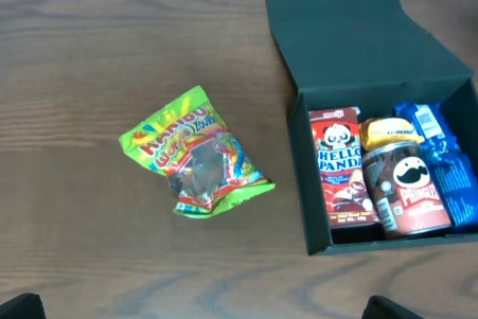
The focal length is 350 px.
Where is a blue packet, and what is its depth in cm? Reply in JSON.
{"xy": [447, 162], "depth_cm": 38.9}
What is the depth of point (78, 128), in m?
0.49
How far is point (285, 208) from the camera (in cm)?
43.8
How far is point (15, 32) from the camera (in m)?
0.55
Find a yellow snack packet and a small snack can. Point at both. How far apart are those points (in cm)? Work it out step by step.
Yellow snack packet: at (384, 131), depth ~ 39.8 cm
Small snack can: at (410, 207), depth ~ 36.1 cm
Difference across the image ~ 8.6 cm
Depth difference = 39.8 - 36.1 = 3.7 cm
Straight-line distance = sqrt(difference across the image**2 + depth difference**2) = sqrt(8.6**2 + 3.7**2) = 9.4 cm
